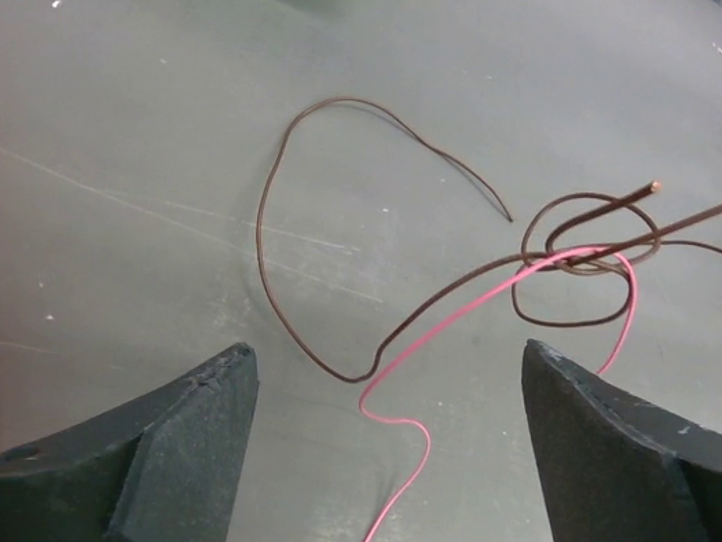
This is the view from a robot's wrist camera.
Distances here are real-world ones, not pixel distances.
What distance is there between the point at <460, 266> and the point at <560, 428>? No need to be exact. Tell me briefly.
Answer: Best guess: 0.18 m.
What distance is there between the point at <135, 120> and the point at <702, 402>? No need to be exact. Tell me briefly.
Answer: Best guess: 0.36 m.
What distance is there between the point at <55, 255> and the point at <149, 19>? No need to be exact. Tell me briefly.
Answer: Best guess: 0.13 m.
Pick the farther one: the point at <560, 428> or the point at <527, 147>. Answer in a sentence.
Answer: The point at <527, 147> is more distant.
What's the distance from my viewpoint to the point at <702, 402>? No need to be exact. Tell me briefly.
Answer: 0.32 m from the camera.
Give me the depth of the point at <55, 255>. No need to be exact. Answer in a sentence.
Answer: The camera is 0.21 m from the point at <55, 255>.
Checking: how far is the point at <135, 120> from my camera right now? No need to be exact. Answer in a sentence.
Answer: I'd say 0.24 m.
What's the distance to the point at <460, 266> from the camera position? No need to be exact. Tell me briefly.
Answer: Looks like 0.29 m.
